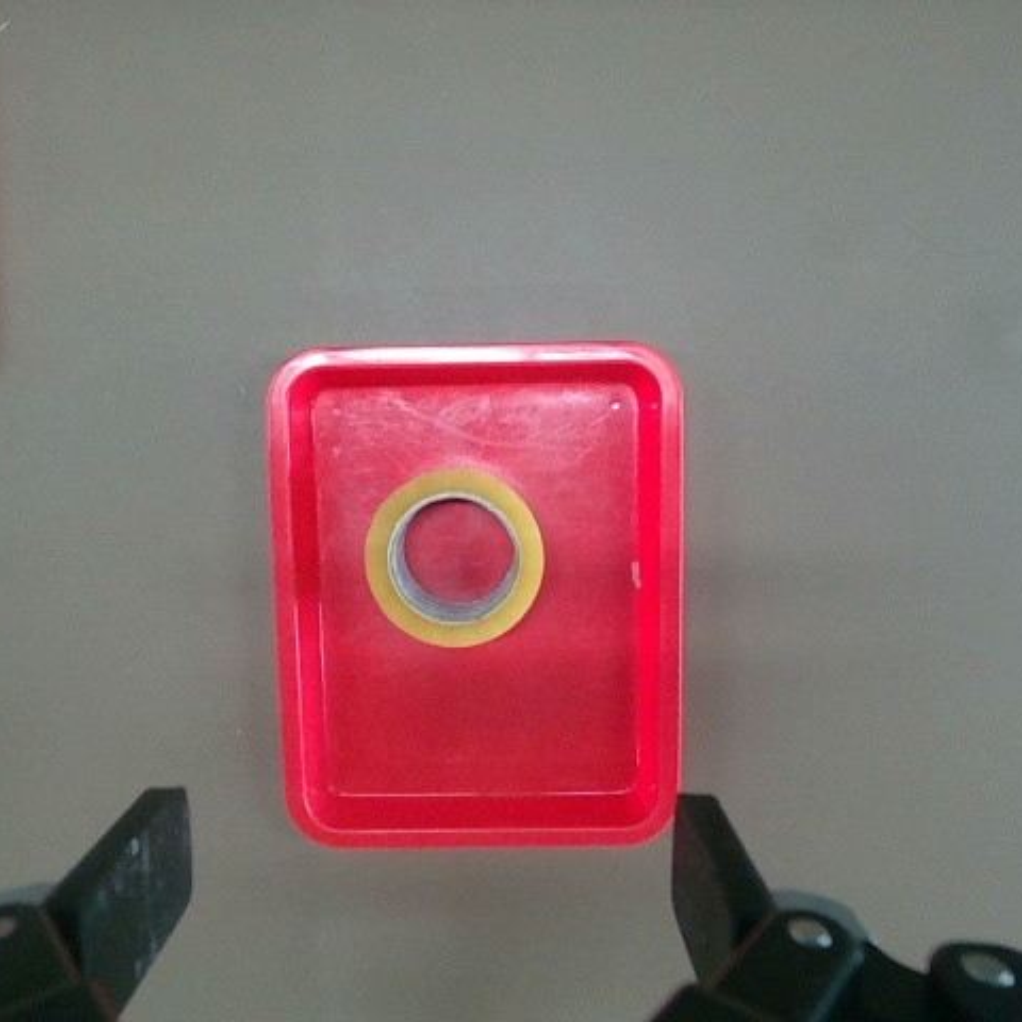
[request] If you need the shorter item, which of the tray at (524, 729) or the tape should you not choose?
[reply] The tray
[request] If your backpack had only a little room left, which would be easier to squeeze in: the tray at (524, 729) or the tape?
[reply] The tape
